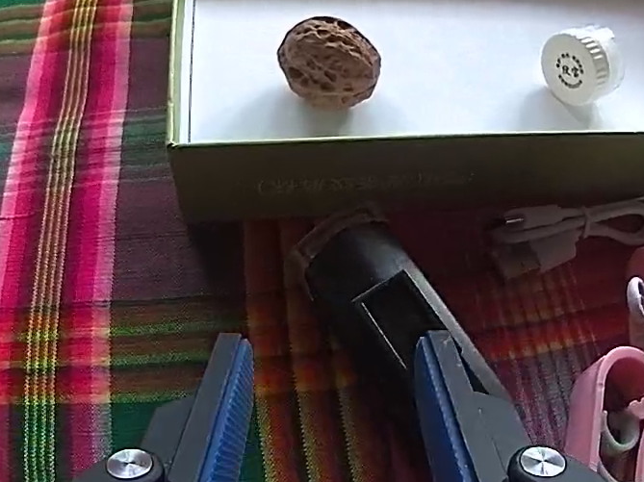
<question>Is the walnut at [328, 59] slimmer than 1 centimeter?</question>
<answer>No.</answer>
<question>Which horizontal direction does the walnut at [328, 59] take toward the white cap at [579, 59] in this image, right or left?</question>
<answer>right</answer>
<question>right or left: where does the pink clip at [622, 371] have to go to get to the walnut at [328, 59]?</question>
<answer>left</answer>
<question>To get the walnut at [328, 59] to the pink clip at [622, 371], which way does it have to go in the frame: down or up?</question>
<answer>down</answer>
<question>To drag the white cap at [579, 59] across to the pink clip at [622, 371], does it go up or down in the image?</question>
<answer>down</answer>
